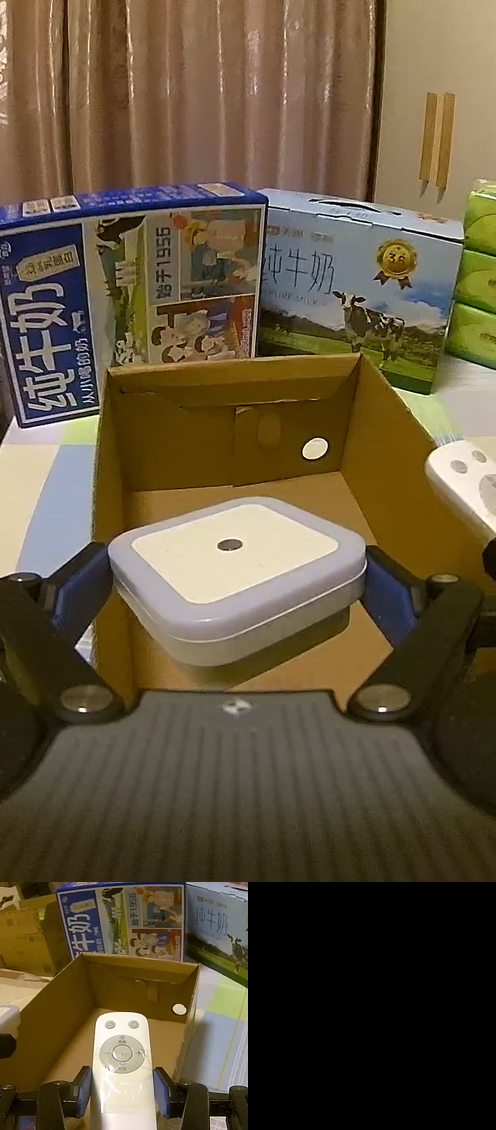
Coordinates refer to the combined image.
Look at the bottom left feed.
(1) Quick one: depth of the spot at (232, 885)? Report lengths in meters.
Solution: 0.482
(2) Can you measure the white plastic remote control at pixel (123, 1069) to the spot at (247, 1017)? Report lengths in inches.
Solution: 14.9
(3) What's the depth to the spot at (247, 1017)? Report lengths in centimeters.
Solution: 43.1
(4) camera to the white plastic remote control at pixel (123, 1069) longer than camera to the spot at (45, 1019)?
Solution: No.
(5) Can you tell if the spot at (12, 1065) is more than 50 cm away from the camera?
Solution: No.
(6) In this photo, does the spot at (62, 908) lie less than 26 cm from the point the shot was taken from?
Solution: No.
